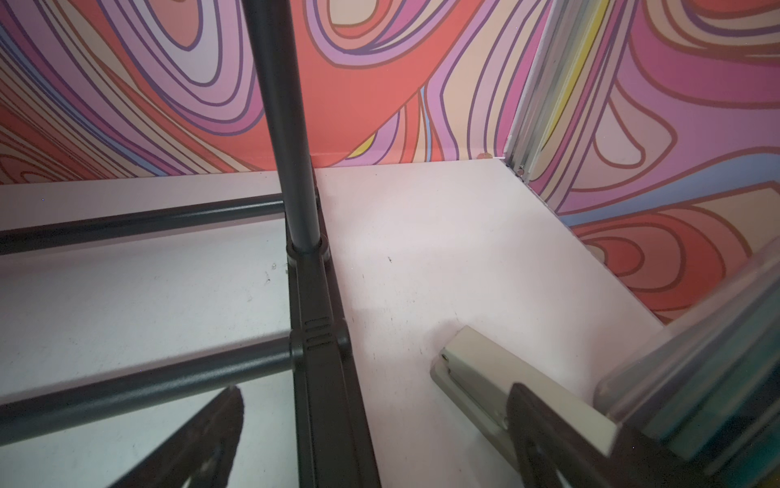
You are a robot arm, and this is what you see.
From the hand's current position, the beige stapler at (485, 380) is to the right.
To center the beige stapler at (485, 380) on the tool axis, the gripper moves 5.9 centimeters right and 4.3 centimeters down.
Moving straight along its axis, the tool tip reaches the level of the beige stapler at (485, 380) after 4.1 centimeters.
